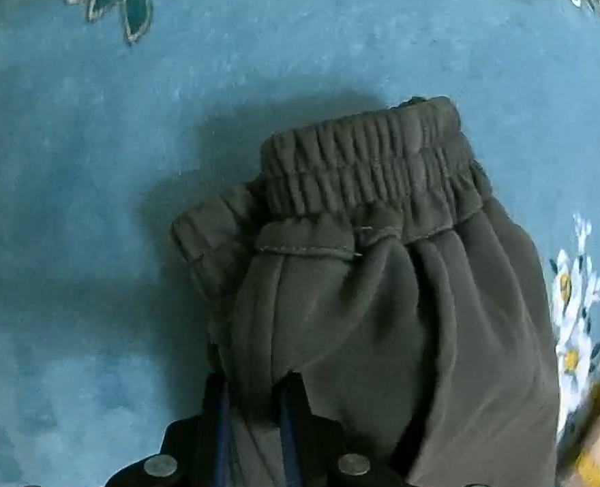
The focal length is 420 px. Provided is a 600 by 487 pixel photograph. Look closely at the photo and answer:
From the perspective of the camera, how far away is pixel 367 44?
179 millimetres

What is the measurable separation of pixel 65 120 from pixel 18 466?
0.447 ft

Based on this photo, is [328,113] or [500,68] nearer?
[328,113]

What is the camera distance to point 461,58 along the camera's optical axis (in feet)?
0.67

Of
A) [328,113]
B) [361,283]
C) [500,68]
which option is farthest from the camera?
[500,68]

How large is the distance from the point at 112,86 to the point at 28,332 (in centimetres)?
9.5

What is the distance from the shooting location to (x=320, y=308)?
0.387ft

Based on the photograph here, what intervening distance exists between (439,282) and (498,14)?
20.9cm

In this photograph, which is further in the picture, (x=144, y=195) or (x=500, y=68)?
(x=500, y=68)

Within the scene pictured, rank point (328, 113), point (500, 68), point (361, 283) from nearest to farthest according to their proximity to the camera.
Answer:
point (361, 283) → point (328, 113) → point (500, 68)

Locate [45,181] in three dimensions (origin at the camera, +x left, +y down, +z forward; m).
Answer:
(0.088, -0.023, 0.125)

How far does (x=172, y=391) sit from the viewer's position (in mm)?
144

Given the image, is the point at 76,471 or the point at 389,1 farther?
the point at 389,1

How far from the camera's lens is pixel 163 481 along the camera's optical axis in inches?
2.52

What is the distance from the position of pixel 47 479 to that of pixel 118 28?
180 millimetres

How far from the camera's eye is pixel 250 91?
156 mm

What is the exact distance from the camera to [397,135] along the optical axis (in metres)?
0.13

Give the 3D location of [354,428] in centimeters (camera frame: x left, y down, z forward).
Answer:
(-1.8, 5.7, 12.2)

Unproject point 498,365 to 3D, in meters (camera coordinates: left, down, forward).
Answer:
(-0.077, 0.044, 0.141)

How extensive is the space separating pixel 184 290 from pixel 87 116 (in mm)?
73

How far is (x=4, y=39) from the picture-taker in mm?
115

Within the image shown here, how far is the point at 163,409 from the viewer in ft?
0.47

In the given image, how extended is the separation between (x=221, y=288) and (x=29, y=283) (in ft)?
0.23
